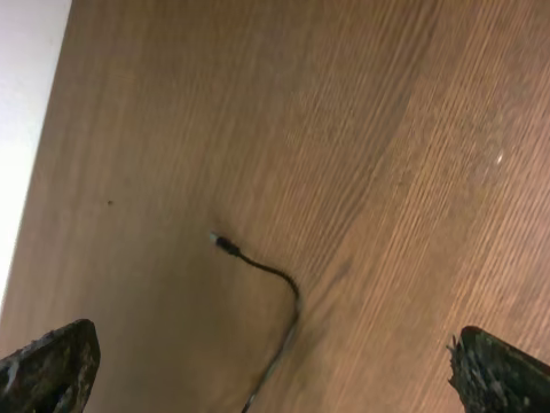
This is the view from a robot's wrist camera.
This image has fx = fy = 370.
What's the distance to pixel (131, 378) from the camera position? A rough figure will do. Say it as you would aloud. -> thirty-seven centimetres
How do pixel (512, 374) and pixel (52, 21) compare, which is closer to the camera? -> pixel (512, 374)
Tell me the distance from the camera to pixel (203, 366). A rough figure will do. Say it as you would aloud. -> thirty-two centimetres
Pixel (401, 55) — depth? A rough figure will do. Say it as you would aloud. -> twenty-five centimetres
distance from camera to pixel (241, 328)? A rough figure will do. Say it as you would aloud. -> thirty centimetres
Say the depth of pixel (28, 287). A rough figure will do. Say it as you would aloud. -> forty-seven centimetres
